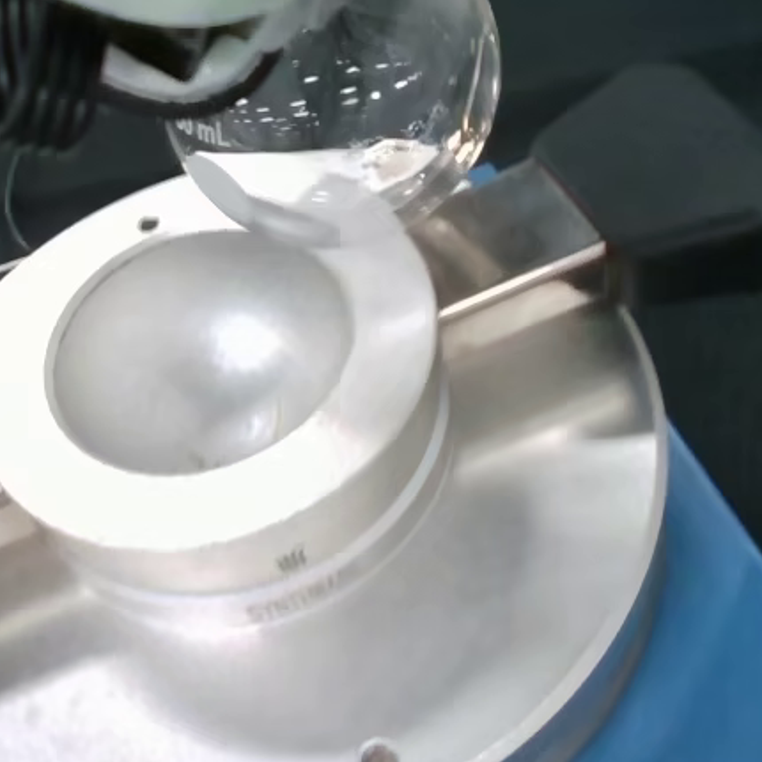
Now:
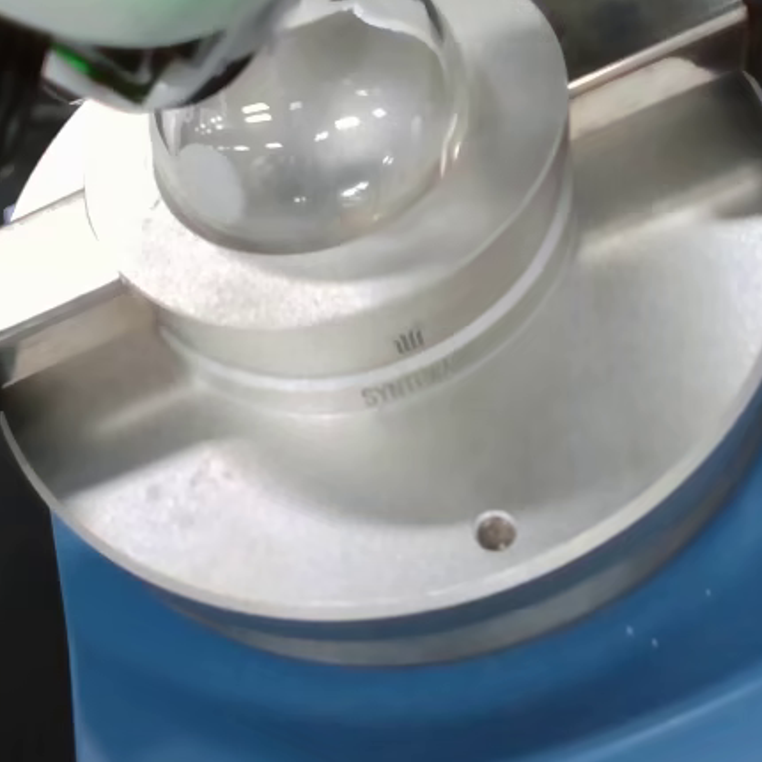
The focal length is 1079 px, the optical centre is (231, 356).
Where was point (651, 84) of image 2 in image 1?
[519, 311]
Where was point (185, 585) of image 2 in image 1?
out of view
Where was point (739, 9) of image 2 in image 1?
[598, 246]
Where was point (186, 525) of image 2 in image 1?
[66, 750]
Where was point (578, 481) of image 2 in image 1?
[458, 706]
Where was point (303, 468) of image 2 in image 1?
[187, 688]
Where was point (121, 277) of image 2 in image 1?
[2, 491]
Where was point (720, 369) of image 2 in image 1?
[592, 590]
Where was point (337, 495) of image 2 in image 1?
[220, 718]
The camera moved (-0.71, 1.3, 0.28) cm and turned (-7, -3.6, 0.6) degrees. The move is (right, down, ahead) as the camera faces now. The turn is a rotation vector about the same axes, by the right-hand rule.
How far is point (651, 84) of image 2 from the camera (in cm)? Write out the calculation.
Match in image 1: (519, 311)
Lens distortion: small
With the camera's turn undone = (519, 311) rotated by (7, 3.6, -0.6) degrees = (596, 172)
Shift in y = 172 - 84 = 88 px
Pixels from centre = 172 - 356 = -184 px
Depth = (focal length × move down - pixels from centre × move ahead) / shift = (1079 × 1.3 - (-184) × 0.28) / 88 = (1402.7 - (-51.52)) / 88 = 1454.22 / 88 = 16.5 cm
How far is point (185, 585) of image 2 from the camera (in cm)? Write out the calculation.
Match in image 1: out of view, so can't triangulate
Depth by eye ≈ 16.6 cm
